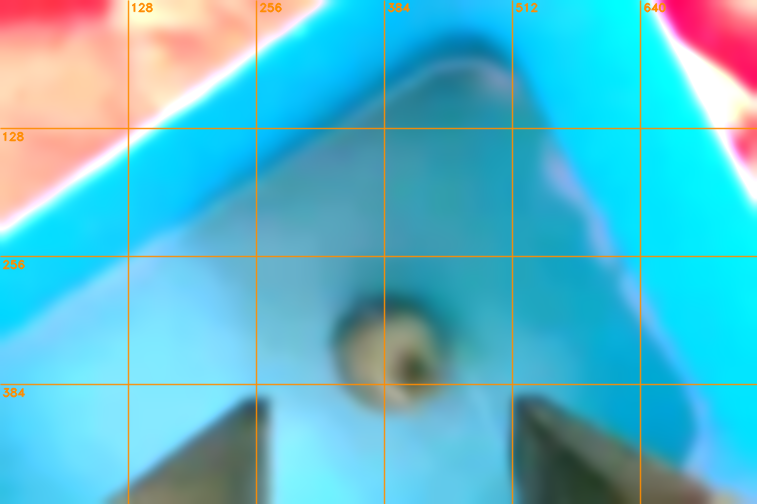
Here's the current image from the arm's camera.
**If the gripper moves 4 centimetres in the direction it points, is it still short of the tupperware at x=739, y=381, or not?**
No

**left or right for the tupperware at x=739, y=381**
Right

